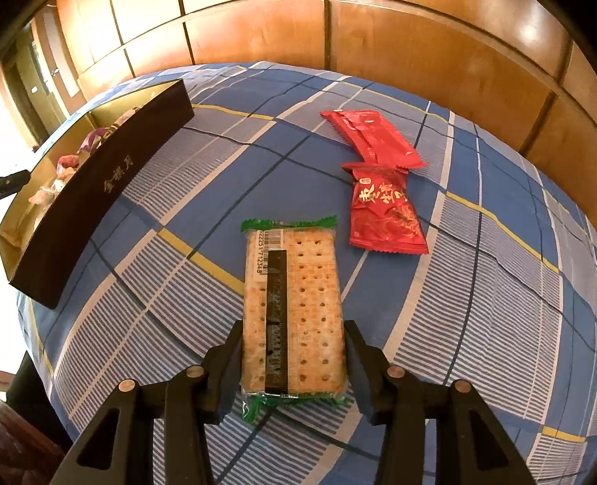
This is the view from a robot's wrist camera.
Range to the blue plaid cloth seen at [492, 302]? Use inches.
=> 4.8
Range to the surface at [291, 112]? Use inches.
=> 9.3
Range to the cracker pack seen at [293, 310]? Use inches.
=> 4.1
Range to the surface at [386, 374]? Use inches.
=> 2.7
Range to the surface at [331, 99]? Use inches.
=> 10.1
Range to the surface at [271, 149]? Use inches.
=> 7.9
